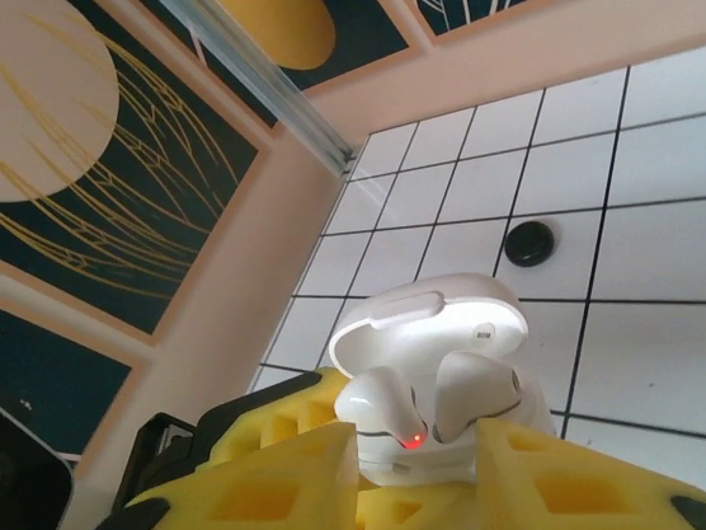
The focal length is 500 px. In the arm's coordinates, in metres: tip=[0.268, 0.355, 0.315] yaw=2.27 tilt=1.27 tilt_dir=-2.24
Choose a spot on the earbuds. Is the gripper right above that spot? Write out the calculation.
Earbuds: at (475, 385)
Going straight down, the gripper lands at: (436, 458)
Offset right in the picture ≈ 0.011 m
Offset up in the picture ≈ 0.012 m
Picture right, in the arm's axes = (cos(yaw), sin(yaw)) = (cos(2.27), sin(2.27)) = (-0.644, 0.765)
Picture up, in the arm's axes = (-sin(yaw), cos(yaw)) = (-0.765, -0.644)
Move = offset right × picture right + offset up × picture up = 0.011 × (-0.644, 0.765) + 0.012 × (-0.765, -0.644) = (-0.016, 0.001) m
New position = tip + move = (0.268, 0.355) + (-0.016, 0.001) = (0.252, 0.356) m
Length of the move = √((-0.016)² + 0.001²) = 0.016 m
Lined up (within 0.02 m)? 0.016 < 0.02, so yes
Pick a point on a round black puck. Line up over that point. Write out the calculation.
Round black puck: at (528, 244)
Going straight down, the gripper lands at: (436, 458)
Offset right in the picture ≈ -0.045 m (measured parallel to the ground, though from here the point appears right of the landing spot)
Offset up in the picture ≈ 0.302 m
Picture right, in the arm's axes = (cos(yaw), sin(yaw)) = (cos(2.27), sin(2.27)) = (-0.644, 0.765)
Picture up, in the arm's axes = (-sin(yaw), cos(yaw)) = (-0.765, -0.644)
Move = offset right × picture right + offset up × picture up = -0.045 × (-0.644, 0.765) + 0.302 × (-0.765, -0.644) = (-0.202, -0.229) m
New position = tip + move = (0.268, 0.355) + (-0.202, -0.229) = (0.066, 0.126) m
Length of the move = √((-0.202)² + (-0.229)²) = 0.305 m
Lined up to begin with (within 0.02 m)? 0.305 ≥ 0.02, so no
